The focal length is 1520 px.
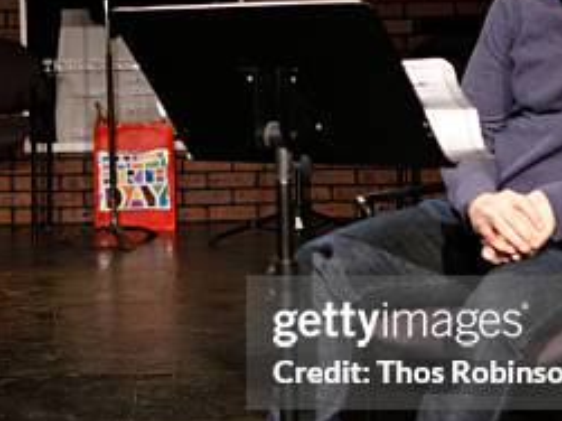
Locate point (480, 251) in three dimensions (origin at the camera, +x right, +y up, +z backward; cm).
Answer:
(37, -8, -290)

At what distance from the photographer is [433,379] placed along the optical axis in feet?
8.48

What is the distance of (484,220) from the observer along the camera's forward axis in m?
2.68

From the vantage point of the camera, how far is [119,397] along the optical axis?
3.81 metres

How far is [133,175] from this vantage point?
22.5ft

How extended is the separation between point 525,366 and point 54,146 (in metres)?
4.91

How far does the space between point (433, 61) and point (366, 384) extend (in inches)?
27.2

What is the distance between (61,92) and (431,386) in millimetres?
4853

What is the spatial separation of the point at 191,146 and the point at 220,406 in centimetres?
133

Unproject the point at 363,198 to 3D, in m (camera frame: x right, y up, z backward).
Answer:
(0.16, 0.02, -2.97)

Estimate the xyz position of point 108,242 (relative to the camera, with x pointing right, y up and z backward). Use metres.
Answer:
(-0.73, -0.14, -6.43)

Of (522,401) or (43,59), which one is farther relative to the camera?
(43,59)

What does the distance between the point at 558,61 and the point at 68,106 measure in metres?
4.58

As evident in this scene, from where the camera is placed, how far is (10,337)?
178 inches

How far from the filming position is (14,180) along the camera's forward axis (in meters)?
7.19

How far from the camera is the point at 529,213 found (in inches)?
104

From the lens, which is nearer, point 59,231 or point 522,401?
point 522,401

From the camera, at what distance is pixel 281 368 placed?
2.35 metres

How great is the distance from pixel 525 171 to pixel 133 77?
176 inches

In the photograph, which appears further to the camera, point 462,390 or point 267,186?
point 267,186

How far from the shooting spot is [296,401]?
2347 millimetres
